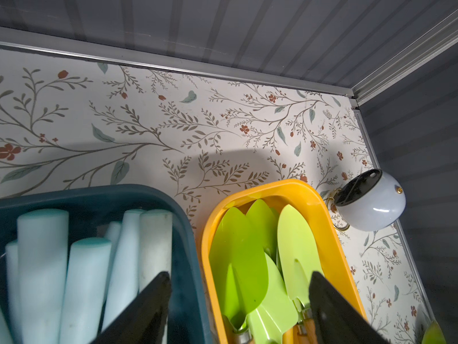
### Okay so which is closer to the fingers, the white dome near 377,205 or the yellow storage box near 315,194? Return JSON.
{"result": "yellow storage box"}

